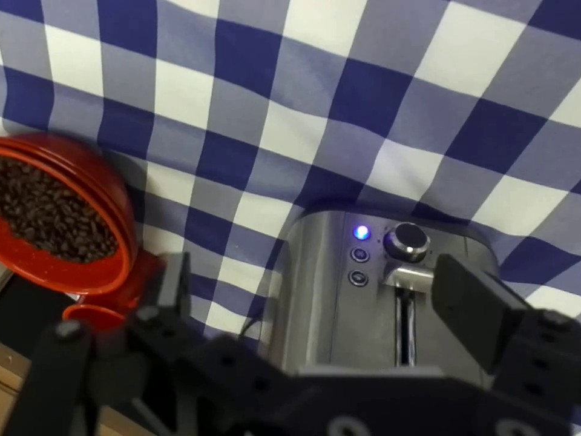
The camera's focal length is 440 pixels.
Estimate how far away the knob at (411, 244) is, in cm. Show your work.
True size ≈ 2.5 cm
Edge pixels: (388, 233), (426, 252)
Size in pixels = √((426 − 388)² + (252 − 233)²) = 42 px
Distance from the camera = focal length × true size / size in pixels = 440 × 2.5 / 42 = 26.2 cm
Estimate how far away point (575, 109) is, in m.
0.245
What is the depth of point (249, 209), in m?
0.366
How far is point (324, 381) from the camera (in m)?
0.095
